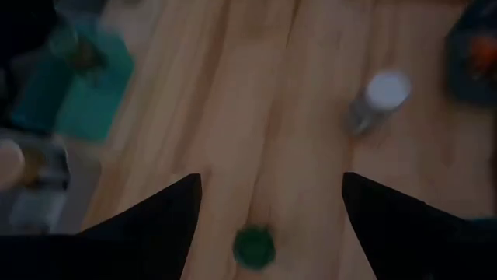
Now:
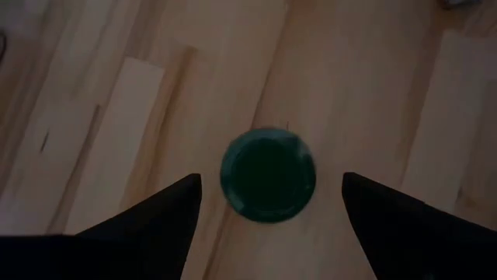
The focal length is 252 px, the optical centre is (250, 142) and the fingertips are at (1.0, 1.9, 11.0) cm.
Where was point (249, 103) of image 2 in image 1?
[246, 198]
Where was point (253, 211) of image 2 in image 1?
[248, 265]
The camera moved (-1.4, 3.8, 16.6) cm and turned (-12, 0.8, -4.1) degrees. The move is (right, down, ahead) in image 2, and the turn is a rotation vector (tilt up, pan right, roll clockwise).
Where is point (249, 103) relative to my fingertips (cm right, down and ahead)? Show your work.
Same point in image 1: (246, 198)
Lens distortion: small
Corrected for the turn = (246, 198) rotated by (12, -0.8, 4.1) degrees = (241, 144)
Shift in y = 144 − 103 = 41 px
Pixels from centre = 144 − 142 = 2 px
Depth = (focal length × move down − pixels from centre × move ahead) ÷ shift = (252 × 3.8 − 2 × 16.6) ÷ 41 = (957.6 − 33.2) ÷ 41 = 924.4 ÷ 41 = 22.5 cm
Right of the camera = (x − centre x) × depth ÷ focal length = (249 − 250) × 22.5 ÷ 252 = -0.1 cm
Down from the camera = (y − centre y) × depth ÷ focal length = (103 − 142) × 22.5 ÷ 252 = -3.5 cm
Offset = (right, down, depth) − fingertips = (-0.1, -3.5, 22.5) − (1.0, 1.9, 11.0) = (-1.1, -5.4, 11.5) cm
Between the fingers? no
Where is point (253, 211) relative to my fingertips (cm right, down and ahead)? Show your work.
Same point in image 1: (248, 265)
Lens distortion: small, but the parallax is too slight for a reliable depth
Depth by eye ≈ 11.6 cm
Right of the camera = (x − centre x) × depth ÷ focal length = (253 − 250) × 11.6 ÷ 252 = 0.1 cm
Down from the camera = (y − centre y) × depth ÷ focal length = (211 − 142) × 11.6 ÷ 252 = 3.2 cm
Offset = (right, down, depth) − fingertips = (0.1, 3.2, 11.6) − (1.0, 1.9, 11.0) = (-0.9, 1.3, 0.6) cm
Between the fingers? maybe
